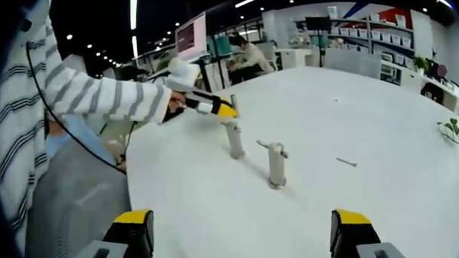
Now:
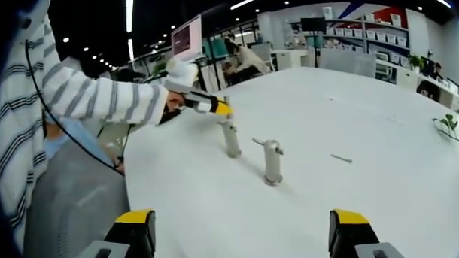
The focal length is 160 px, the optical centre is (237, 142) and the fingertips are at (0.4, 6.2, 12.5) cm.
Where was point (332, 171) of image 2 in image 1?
[336, 174]
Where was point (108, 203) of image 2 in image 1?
[110, 201]
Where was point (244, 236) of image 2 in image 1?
[246, 239]
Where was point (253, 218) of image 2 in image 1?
[256, 221]
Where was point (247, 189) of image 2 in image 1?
[251, 192]
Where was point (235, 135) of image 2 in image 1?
[238, 136]
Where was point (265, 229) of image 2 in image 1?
[268, 232]
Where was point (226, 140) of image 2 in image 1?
[230, 141]
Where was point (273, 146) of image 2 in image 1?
[278, 149]
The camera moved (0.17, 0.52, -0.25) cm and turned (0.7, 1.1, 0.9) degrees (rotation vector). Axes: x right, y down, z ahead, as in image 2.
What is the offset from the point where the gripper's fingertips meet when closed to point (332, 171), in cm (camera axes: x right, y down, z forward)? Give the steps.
Same point in image 1: (336, 174)
Lens distortion: too large to triangulate
Depth by eye ~ 21.1 cm
Right of the camera ~ 14.6 cm
Down from the camera ~ 4.5 cm
From the fingertips = (right, down, depth) - fingertips = (14.6, 4.5, 21.1) - (0.4, 6.2, 12.5) = (14.2, -1.7, 8.6) cm
Between the fingers? no
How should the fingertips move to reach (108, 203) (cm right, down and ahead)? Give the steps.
Same point in image 1: (110, 201)
Lens distortion: too large to triangulate
Depth by eye ~ 20.0 cm
Right of the camera ~ -23.1 cm
Down from the camera ~ 11.0 cm
From the fingertips = (right, down, depth) - fingertips = (-23.1, 11.0, 20.0) - (0.4, 6.2, 12.5) = (-23.5, 4.8, 7.5) cm
Between the fingers? no
